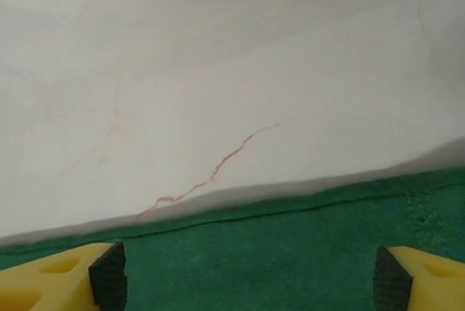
The green cloth seen at (252, 292): lateral and vertical shift needed to align the TCP, in centimetres? -> Slide 0.1 cm right and 5.8 cm down.
Camera-to-green cloth seen at (252, 292) range, in centimetres? -> The green cloth seen at (252, 292) sits about 15.8 cm away.
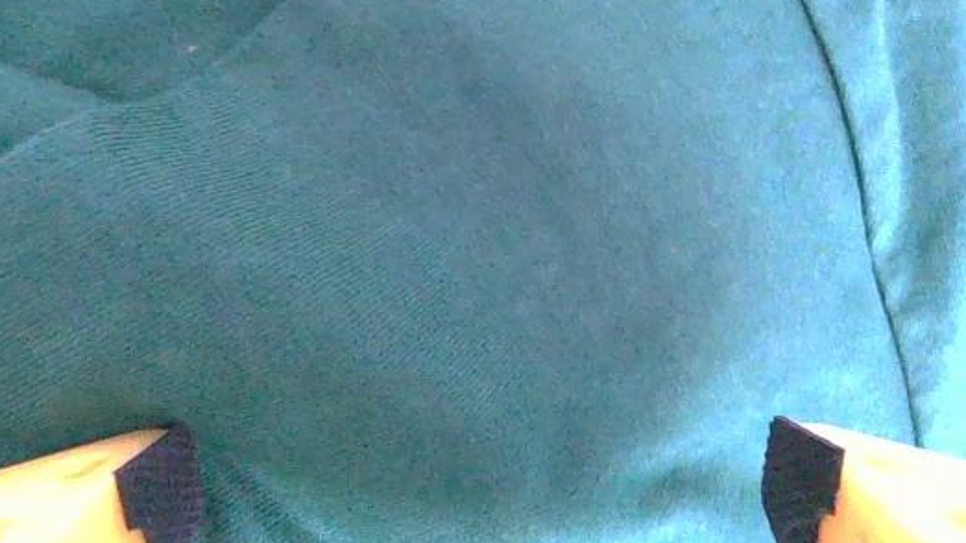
The green cloth seen at (470, 133): lateral and vertical shift needed to align the TCP, in centimetres? -> Slide 0.1 cm left and 3.1 cm up.
Camera-to-green cloth seen at (470, 133) range, in centimetres? -> The green cloth seen at (470, 133) sits about 11.4 cm away.
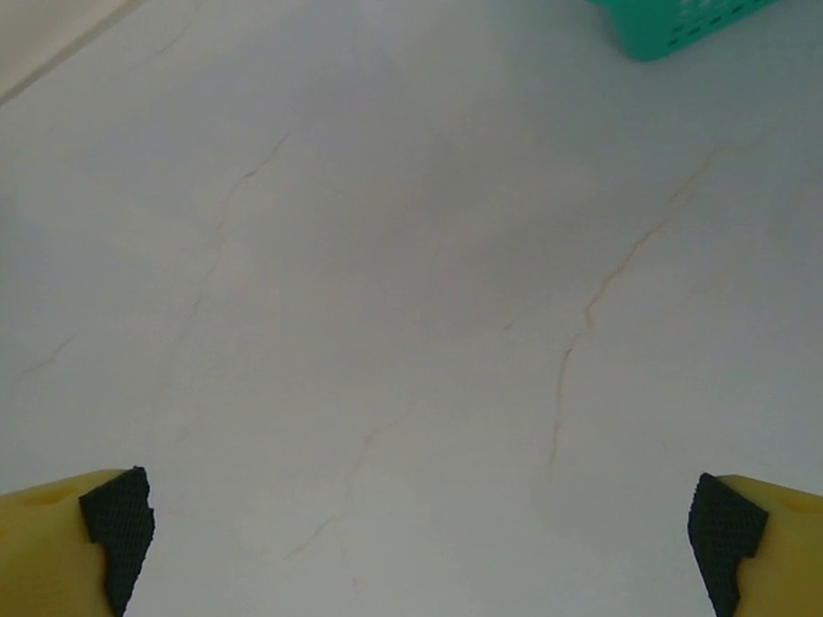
The basket seen at (662, 6): lateral and vertical shift needed to align the TCP, in centimetres? -> Slide 11.2 cm right and 8.0 cm up.
Camera-to-basket seen at (662, 6) range, in centimetres? -> The basket seen at (662, 6) sits about 25.5 cm away.
